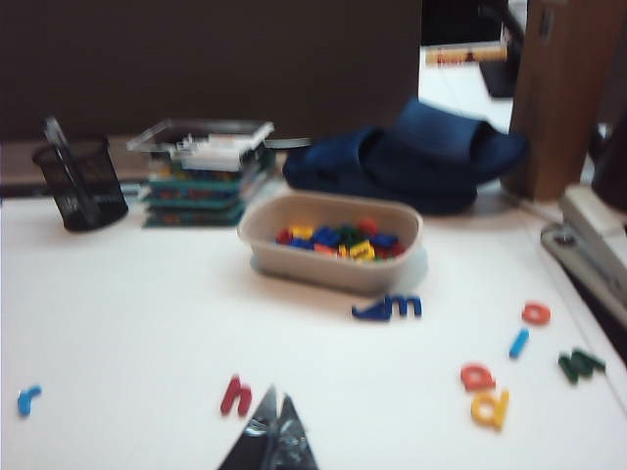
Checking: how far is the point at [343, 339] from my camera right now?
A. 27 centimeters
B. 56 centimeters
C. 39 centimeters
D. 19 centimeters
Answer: C
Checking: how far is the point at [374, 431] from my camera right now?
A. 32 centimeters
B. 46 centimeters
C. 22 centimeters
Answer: A
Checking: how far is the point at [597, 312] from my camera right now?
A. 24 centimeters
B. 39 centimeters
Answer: B
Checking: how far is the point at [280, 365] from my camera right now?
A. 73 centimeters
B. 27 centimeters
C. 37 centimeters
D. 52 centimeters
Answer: C
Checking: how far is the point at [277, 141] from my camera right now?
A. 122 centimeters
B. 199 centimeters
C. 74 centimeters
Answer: C
